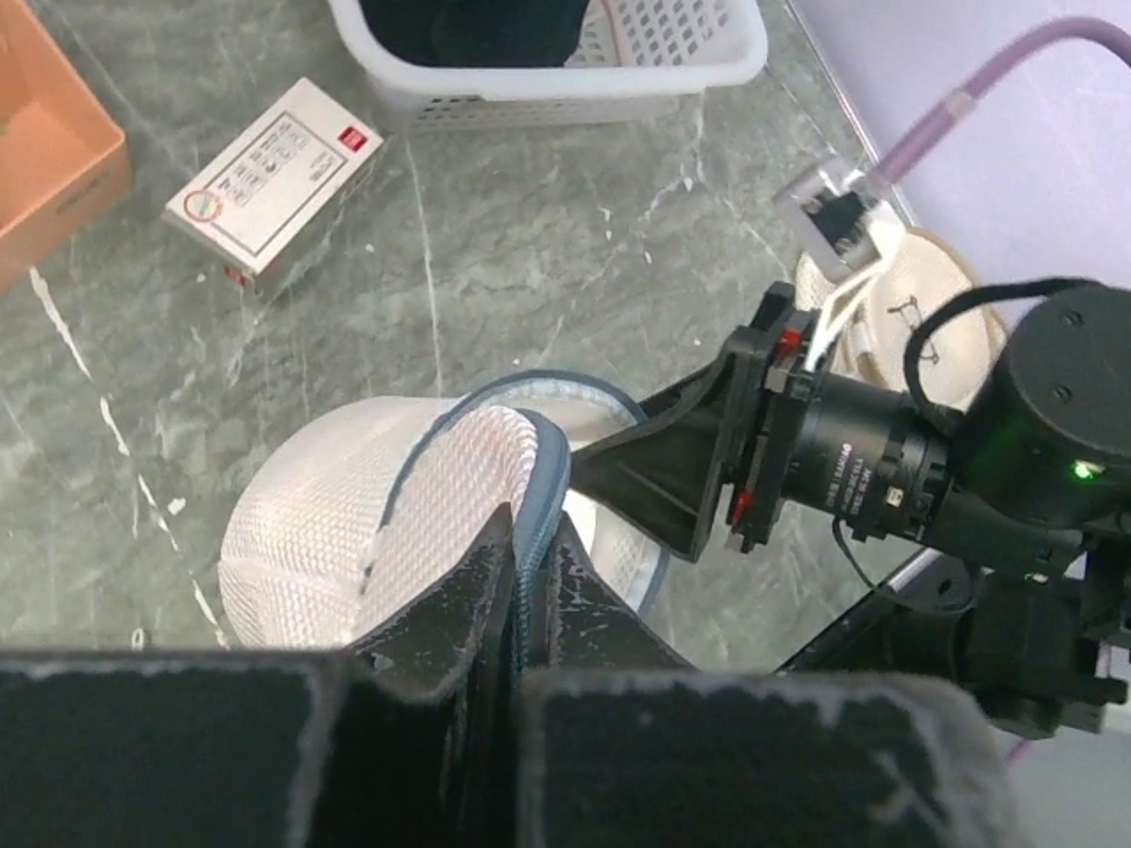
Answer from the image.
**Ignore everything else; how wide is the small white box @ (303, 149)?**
Roughly 5.5 centimetres.

